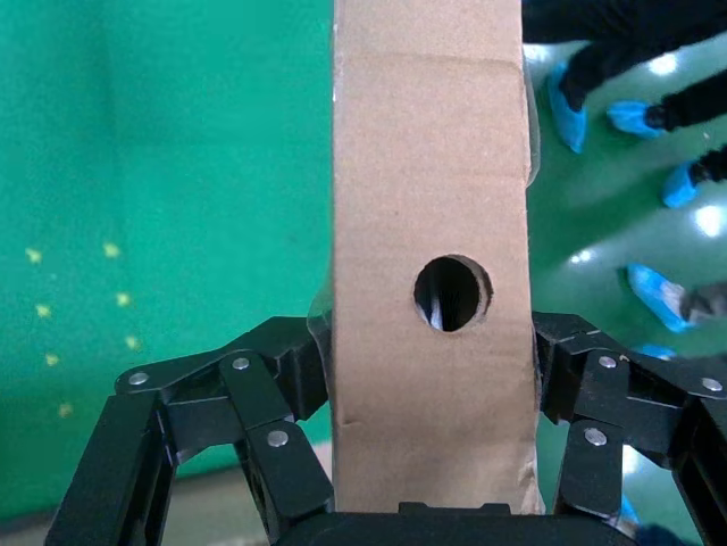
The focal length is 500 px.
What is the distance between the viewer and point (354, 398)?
117 mm

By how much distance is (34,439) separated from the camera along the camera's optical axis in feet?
1.736

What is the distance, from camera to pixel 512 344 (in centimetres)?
12.0

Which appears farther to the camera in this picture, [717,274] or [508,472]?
[717,274]

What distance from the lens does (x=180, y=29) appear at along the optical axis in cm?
65.8

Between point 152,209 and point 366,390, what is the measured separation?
556 millimetres

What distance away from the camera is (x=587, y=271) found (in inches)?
42.86

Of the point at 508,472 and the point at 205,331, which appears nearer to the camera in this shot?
the point at 508,472

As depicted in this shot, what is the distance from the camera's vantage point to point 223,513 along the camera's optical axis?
1.736 ft

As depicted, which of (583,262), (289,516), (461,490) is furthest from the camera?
(583,262)

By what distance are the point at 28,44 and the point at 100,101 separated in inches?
3.87

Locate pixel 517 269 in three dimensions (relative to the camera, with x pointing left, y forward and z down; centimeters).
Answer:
(-3.8, 12.1, -0.1)

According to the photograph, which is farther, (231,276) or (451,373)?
(231,276)

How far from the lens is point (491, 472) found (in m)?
0.118

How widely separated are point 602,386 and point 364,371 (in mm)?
53

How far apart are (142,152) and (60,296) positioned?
0.623ft

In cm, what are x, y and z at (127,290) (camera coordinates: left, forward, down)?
(26.6, 58.1, 2.0)

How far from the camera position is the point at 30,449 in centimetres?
52.7

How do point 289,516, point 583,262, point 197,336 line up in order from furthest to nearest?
point 583,262 → point 197,336 → point 289,516

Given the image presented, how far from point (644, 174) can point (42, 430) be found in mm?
1263

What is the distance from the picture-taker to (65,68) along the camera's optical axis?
615mm

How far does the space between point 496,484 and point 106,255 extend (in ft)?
1.868

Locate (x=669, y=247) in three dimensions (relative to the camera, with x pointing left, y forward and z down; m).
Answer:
(-0.742, 1.143, -0.062)
